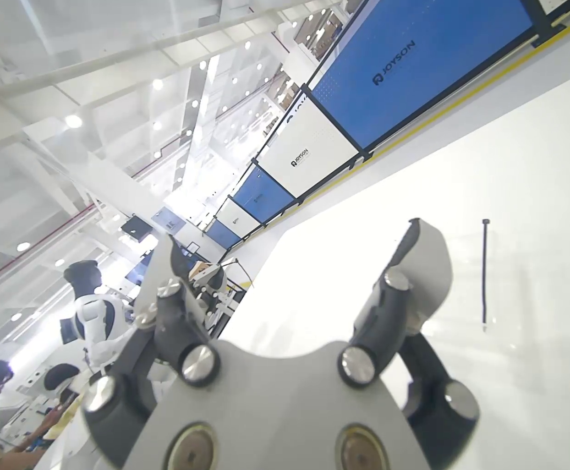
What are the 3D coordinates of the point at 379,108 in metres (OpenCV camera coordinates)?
(0.968, -1.287, 2.002)

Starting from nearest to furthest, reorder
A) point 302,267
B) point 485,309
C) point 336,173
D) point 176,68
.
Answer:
point 485,309
point 302,267
point 336,173
point 176,68

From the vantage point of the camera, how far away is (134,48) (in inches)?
139.37

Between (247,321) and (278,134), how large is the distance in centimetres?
262.7

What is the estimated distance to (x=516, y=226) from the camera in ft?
0.701

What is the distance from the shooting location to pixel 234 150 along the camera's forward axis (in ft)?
19.022

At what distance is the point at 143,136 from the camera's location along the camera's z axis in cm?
503.7

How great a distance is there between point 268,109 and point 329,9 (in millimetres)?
3024

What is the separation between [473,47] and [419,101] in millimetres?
452

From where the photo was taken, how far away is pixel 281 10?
4.770 meters

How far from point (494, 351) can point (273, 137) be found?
9.721 ft

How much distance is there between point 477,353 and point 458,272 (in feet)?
0.275

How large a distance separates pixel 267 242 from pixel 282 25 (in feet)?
18.950

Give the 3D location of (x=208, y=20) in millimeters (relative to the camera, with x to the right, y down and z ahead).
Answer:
(-1632, -4613, 4132)

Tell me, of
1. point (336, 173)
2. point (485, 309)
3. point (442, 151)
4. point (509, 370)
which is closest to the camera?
point (509, 370)

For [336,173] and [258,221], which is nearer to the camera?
[336,173]

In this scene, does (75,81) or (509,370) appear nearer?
(509,370)

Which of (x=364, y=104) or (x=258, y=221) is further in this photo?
(x=258, y=221)

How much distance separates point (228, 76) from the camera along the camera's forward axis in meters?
5.245

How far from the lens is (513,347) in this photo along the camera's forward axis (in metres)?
0.166

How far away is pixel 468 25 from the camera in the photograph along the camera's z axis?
140.1 cm

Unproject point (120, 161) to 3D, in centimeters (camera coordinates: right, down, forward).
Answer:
(-416.9, -188.6, 514.6)

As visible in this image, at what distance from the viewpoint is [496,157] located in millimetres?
277
